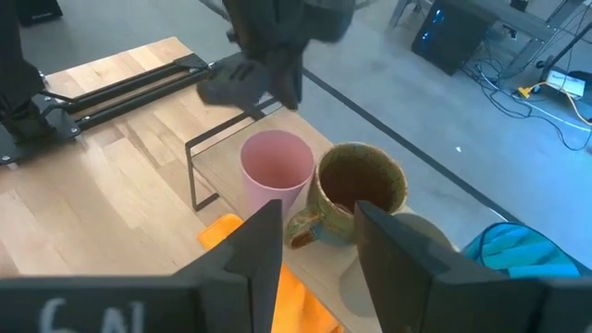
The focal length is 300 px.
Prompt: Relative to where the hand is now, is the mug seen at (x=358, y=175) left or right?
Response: Right

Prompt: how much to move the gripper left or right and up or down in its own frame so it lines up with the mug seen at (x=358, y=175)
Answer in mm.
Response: 67 mm right and 87 mm down

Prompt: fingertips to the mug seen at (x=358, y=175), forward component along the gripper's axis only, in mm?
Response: 253 mm

